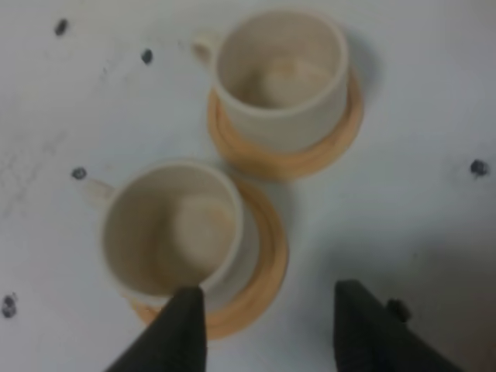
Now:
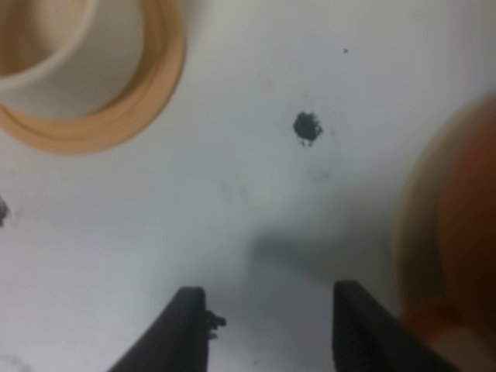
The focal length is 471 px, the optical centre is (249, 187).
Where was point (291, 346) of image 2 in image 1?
out of view
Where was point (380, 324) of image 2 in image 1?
on the gripper
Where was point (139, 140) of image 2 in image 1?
[257, 327]
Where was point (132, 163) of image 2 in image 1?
[251, 347]
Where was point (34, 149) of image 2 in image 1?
hidden
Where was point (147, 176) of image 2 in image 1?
[265, 359]
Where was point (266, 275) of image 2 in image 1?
out of view
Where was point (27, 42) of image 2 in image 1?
[169, 252]
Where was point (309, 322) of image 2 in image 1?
out of view
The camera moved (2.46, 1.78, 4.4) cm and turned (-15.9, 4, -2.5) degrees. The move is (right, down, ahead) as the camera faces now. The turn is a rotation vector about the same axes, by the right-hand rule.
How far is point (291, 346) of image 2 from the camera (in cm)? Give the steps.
Match in image 1: out of view, so can't triangulate
Depth by eye ≈ 14.7 cm
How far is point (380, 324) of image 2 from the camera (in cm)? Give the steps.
Match in image 1: it moves with the camera, so can't triangulate
Depth by eye ≈ 9.3 cm
